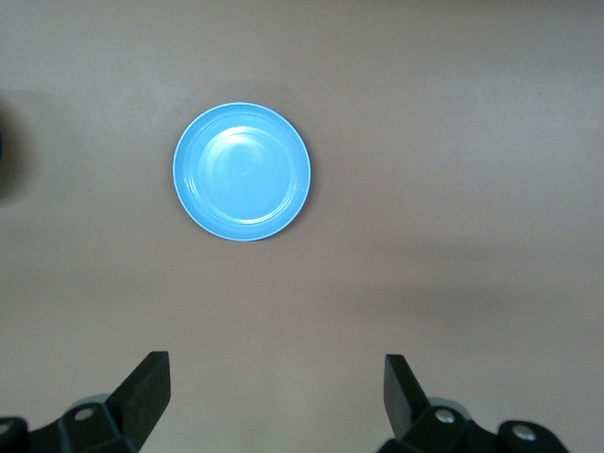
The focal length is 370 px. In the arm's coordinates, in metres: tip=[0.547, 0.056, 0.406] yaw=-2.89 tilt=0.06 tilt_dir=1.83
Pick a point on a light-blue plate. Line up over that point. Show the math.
Light-blue plate: at (242, 162)
Spot straight below the gripper: (294, 221)
Gap right in the picture ~ -0.076 m
Gap up in the picture ~ 0.091 m
Picture right, in the arm's axes = (cos(yaw), sin(yaw)) = (cos(-2.89), sin(-2.89)) = (-0.969, -0.249)
Picture up, in the arm's axes = (-sin(yaw), cos(yaw)) = (0.249, -0.969)
Move = gap right * picture right + gap up * picture up = -0.076 * (-0.969, -0.249) + 0.091 * (0.249, -0.969) = (0.096, -0.069) m
New position = tip + move = (0.547, 0.056) + (0.096, -0.069) = (0.643, -0.013) m
Length of the move = sqrt(0.096**2 + (-0.069)**2) = 0.118 m
Lined up before moving (within 0.02 m)? 0.118 >= 0.02, so no
